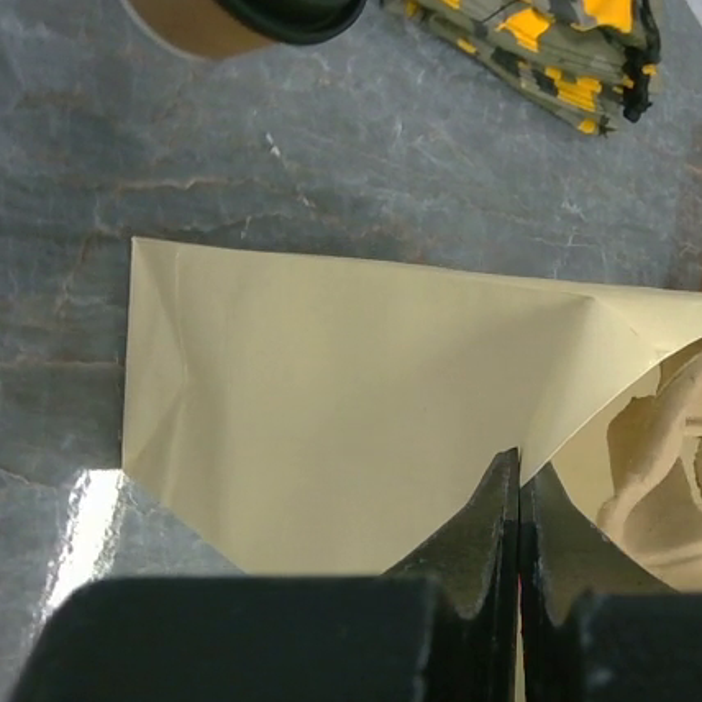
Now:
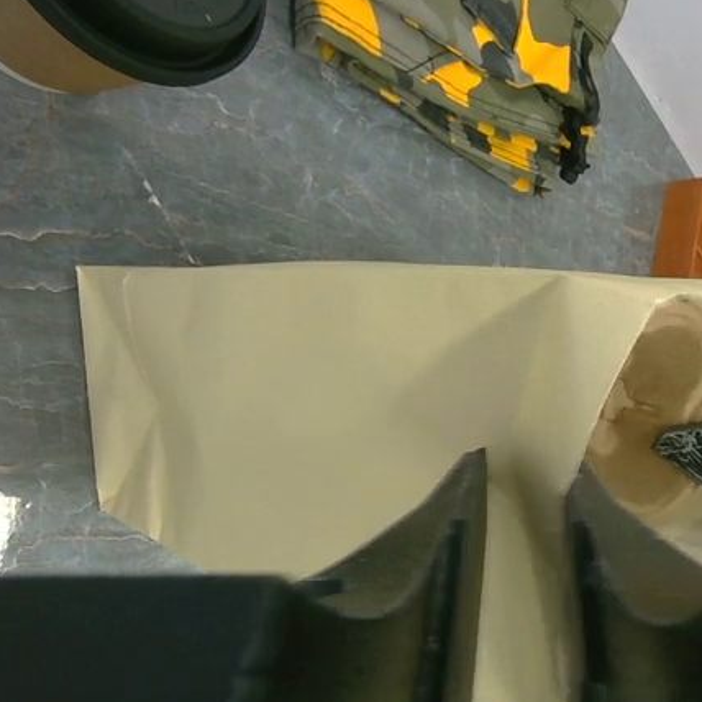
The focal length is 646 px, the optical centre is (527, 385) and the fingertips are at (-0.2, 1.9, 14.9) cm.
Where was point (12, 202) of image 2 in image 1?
[170, 156]
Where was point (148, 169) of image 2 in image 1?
[269, 123]
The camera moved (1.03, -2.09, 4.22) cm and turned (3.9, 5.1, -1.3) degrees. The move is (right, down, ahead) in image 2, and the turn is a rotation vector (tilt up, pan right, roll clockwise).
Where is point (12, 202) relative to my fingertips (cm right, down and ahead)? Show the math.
Match in image 1: (170, 156)
Lens distortion: small
Without the rotation = (170, 156) rotated by (-3.9, -5.1, 1.3) degrees = (105, 185)
Parallax in x = 105 - 12 = 93 px
Pixels from centre = 105 - 527 = -422 px
Depth = (focal length * move right - pixels from centre * move ahead) / parallax = (646 * 1.03 - (-422) * 4.22) / 93 = (665.38 - (-1780.84)) / 93 = 2446.22 / 93 = 26.3 cm
Right of the camera ~ -21.3 cm
Down from the camera ~ -7.5 cm
From the fingertips = (right, down, depth) - fingertips = (-21.3, -7.5, 26.3) - (-0.2, 1.9, 14.9) = (-21.1, -9.4, 11.4) cm
Would closing now pinch that exact spot? no
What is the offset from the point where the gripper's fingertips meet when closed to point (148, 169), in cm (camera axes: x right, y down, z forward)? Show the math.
Match in image 1: (269, 123)
Lens distortion: small
Without the rotation = (269, 123) rotated by (-3.9, -5.1, 1.3) degrees = (213, 157)
Parallax in x = 213 - 148 = 65 px
Pixels from centre = 213 - 527 = -314 px
Depth = (focal length * move right - pixels from centre * move ahead) / parallax = (646 * 1.03 - (-314) * 4.22) / 65 = (665.38 - (-1325.08)) / 65 = 1990.46 / 65 = 30.6 cm
Right of the camera ~ -18.3 cm
Down from the camera ~ -10.4 cm
From the fingertips = (right, down, depth) - fingertips = (-18.3, -10.4, 30.6) - (-0.2, 1.9, 14.9) = (-18.1, -12.3, 15.7) cm
Would closing now pinch that exact spot? no
